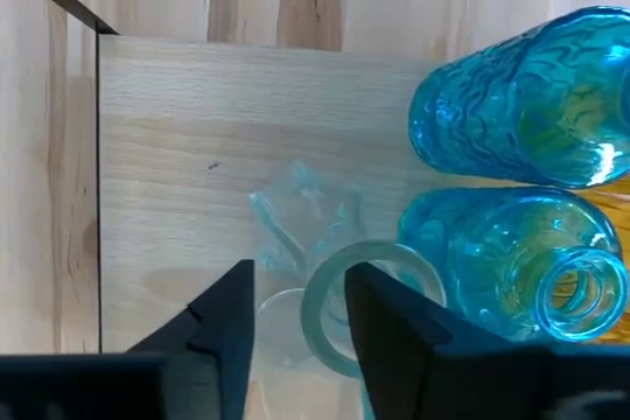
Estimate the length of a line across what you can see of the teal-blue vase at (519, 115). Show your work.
Actual span ≈ 5.4 cm
Endpoints: (519, 35), (519, 180)
Span in the image = 180 - 35 = 145 px
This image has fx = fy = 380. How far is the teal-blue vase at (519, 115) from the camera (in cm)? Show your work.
Depth = focal length × actual span / span in the image = 380 × 5.4 / 145 = 14.2 cm
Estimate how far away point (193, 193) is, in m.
0.214
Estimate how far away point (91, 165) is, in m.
0.253
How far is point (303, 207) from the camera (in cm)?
21.9
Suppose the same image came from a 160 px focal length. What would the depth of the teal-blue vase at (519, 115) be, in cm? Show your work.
Depth = focal length × actual span / span in the image = 160 × 5.4 / 145 = 6.0 cm
